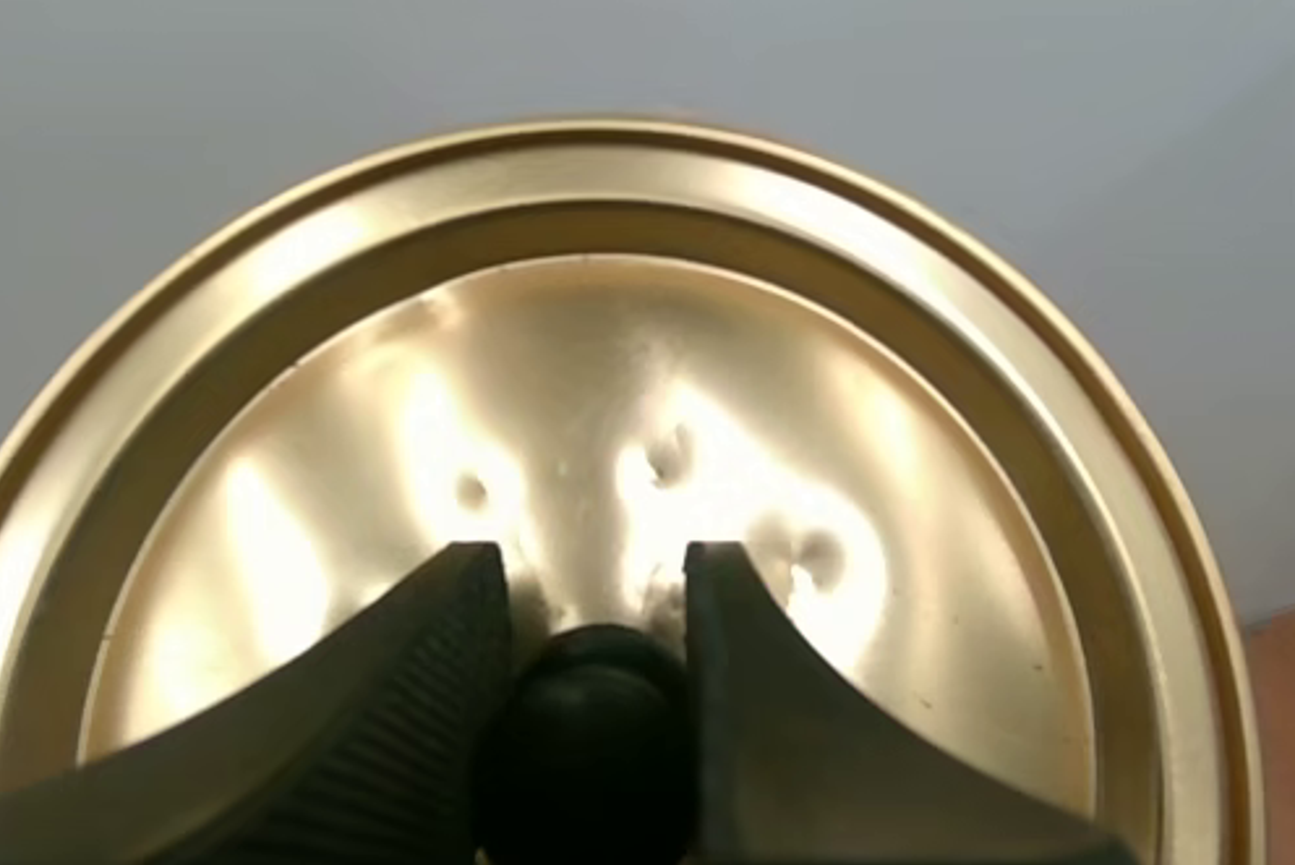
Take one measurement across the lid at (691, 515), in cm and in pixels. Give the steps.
Real size ≈ 15.7 cm
Opposite edges: (1, 452), (1210, 563)
Apparent size = √((1210 - 1)² + (563 - 452)²) = 1214 px
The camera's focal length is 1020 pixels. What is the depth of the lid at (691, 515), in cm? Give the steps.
Depth = focal length × real size / apparent size = 1020 × 15.7 / 1214 = 13.2 cm
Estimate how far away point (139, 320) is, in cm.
13.5
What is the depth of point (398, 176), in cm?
14.5
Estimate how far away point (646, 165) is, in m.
0.15
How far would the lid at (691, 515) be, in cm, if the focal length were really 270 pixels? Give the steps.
Depth = focal length × real size / apparent size = 270 × 15.7 / 1214 = 3.5 cm
